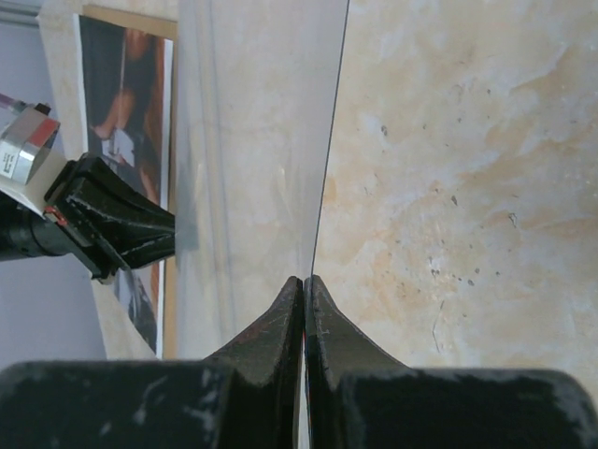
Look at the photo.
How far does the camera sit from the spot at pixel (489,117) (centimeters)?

Close to 18.1 cm.

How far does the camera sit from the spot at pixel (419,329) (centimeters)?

Close to 22.8 cm.

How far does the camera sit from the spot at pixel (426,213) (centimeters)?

Close to 21.3 cm.

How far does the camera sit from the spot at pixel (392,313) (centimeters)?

Close to 24.1 cm.

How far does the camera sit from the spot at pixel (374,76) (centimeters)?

Close to 22.5 cm.

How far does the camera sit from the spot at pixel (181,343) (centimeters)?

Close to 48.9 cm.

